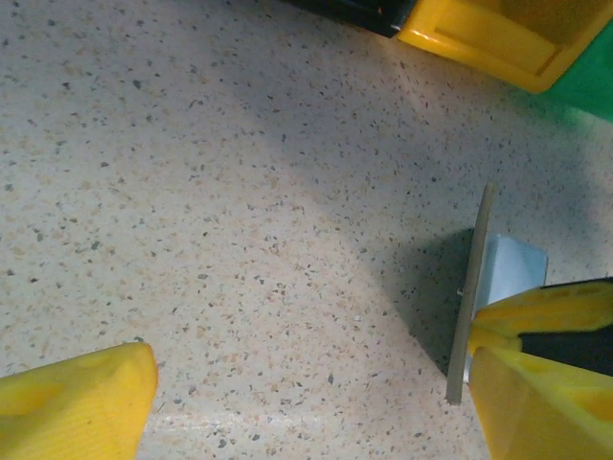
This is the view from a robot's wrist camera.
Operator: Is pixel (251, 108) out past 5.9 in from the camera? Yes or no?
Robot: yes
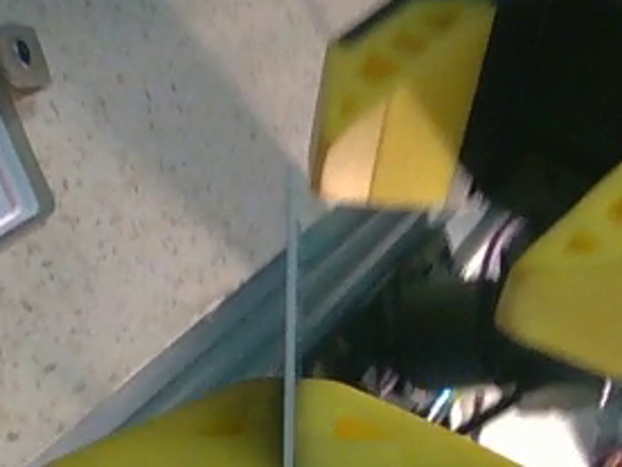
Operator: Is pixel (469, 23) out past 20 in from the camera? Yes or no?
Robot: no
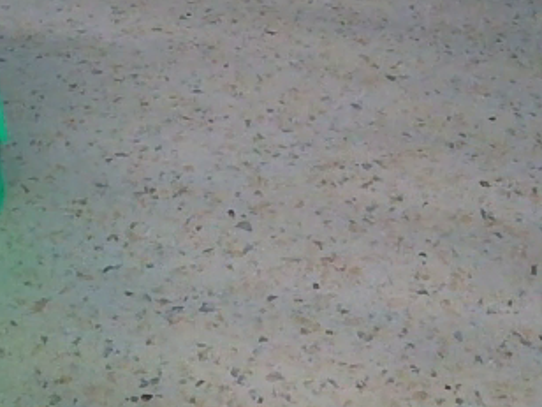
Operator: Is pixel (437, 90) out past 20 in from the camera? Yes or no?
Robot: no
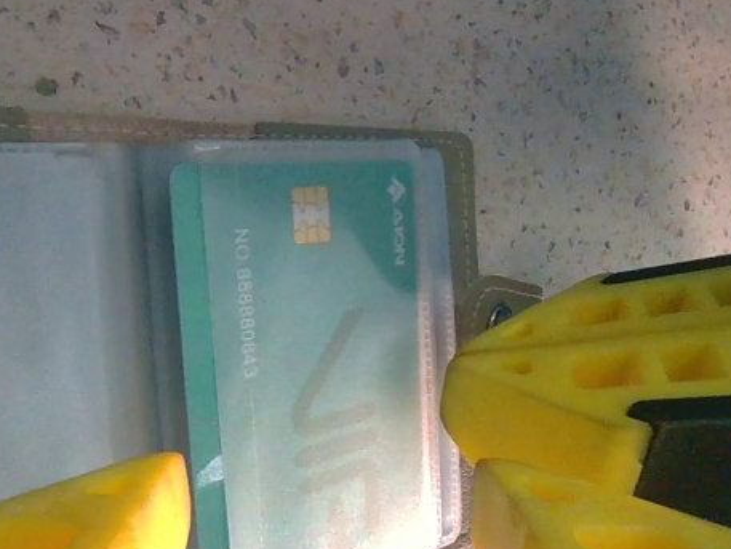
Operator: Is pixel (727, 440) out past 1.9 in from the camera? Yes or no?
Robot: yes
